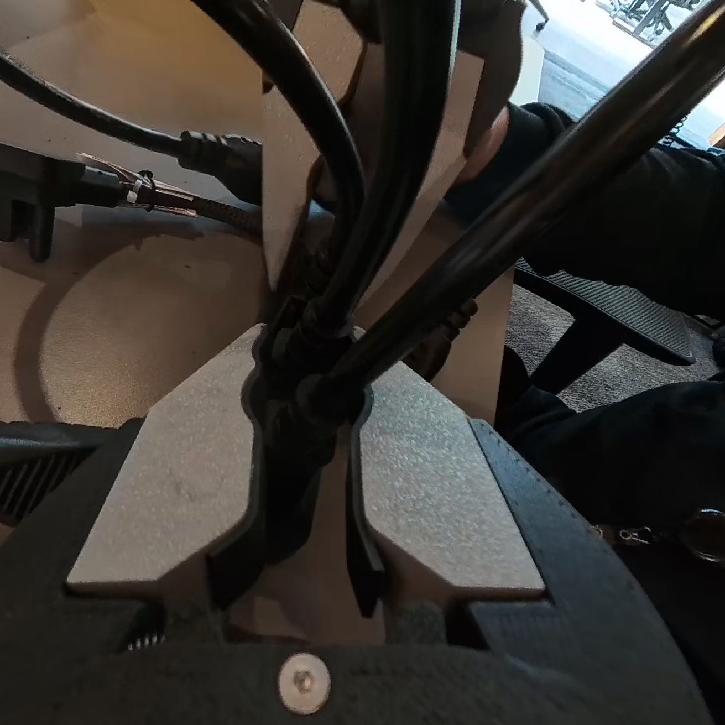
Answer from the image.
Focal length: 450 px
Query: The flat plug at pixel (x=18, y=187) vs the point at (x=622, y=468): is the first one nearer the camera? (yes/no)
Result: yes
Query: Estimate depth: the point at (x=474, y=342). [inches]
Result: I'd say 10.5in.
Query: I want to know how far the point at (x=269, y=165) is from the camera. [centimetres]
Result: Depth: 14.4cm.
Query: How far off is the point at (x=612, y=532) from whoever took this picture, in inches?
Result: The point at (x=612, y=532) sits about 11.4in away.
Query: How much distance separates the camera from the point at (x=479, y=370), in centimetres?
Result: It's about 25.4cm away.
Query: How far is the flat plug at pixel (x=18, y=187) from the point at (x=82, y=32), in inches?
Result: I'd say 7.8in.
